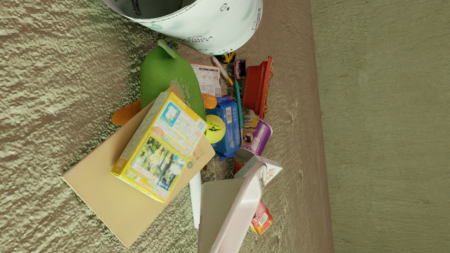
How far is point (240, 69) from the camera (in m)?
0.927
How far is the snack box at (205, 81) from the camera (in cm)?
73.6
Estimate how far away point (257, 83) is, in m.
0.922
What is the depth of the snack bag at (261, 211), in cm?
93.2
